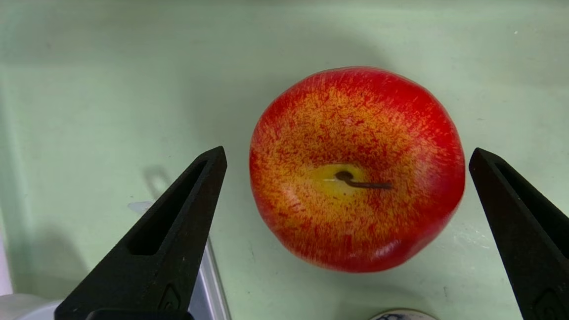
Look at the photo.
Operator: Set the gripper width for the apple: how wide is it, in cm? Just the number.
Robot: 7.1
